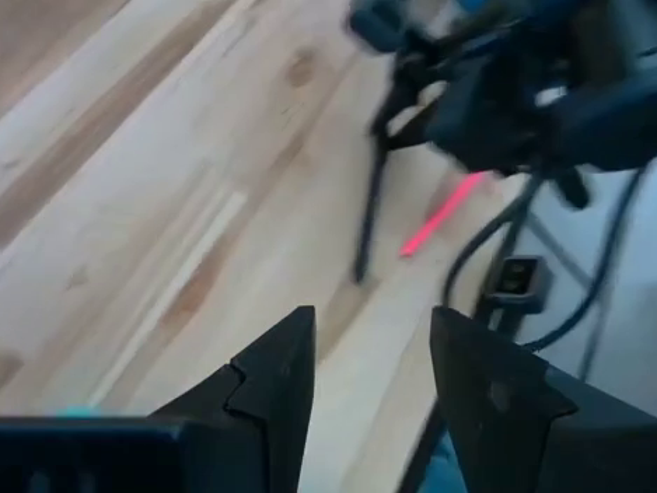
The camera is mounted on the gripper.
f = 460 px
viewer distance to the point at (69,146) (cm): 26.1
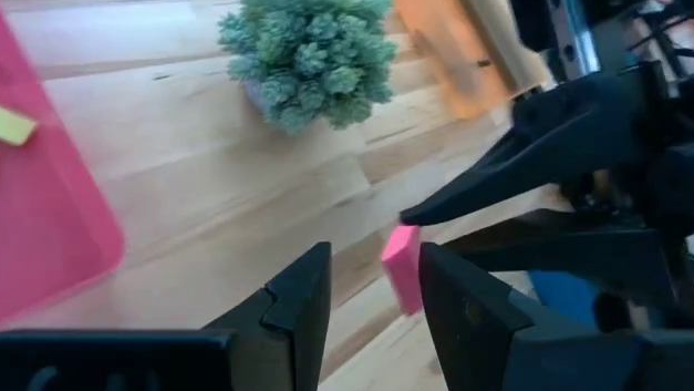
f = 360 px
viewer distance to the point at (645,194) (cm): 12.8
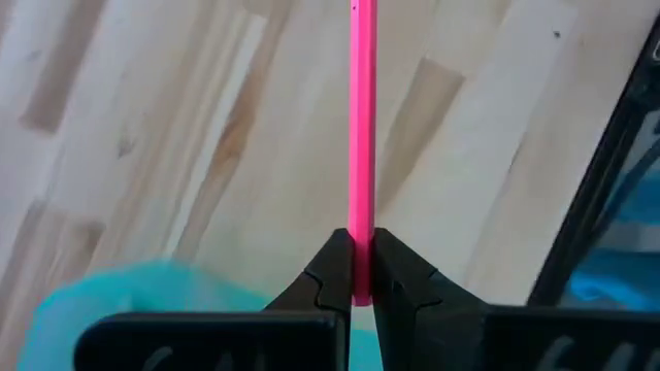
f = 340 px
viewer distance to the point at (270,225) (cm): 20.8
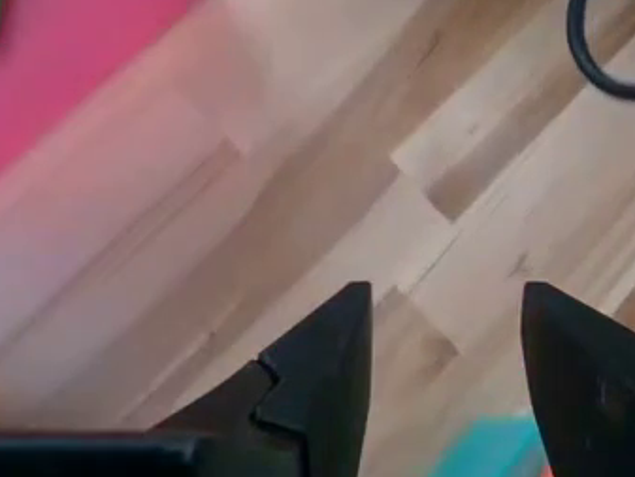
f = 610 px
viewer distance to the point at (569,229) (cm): 28.7
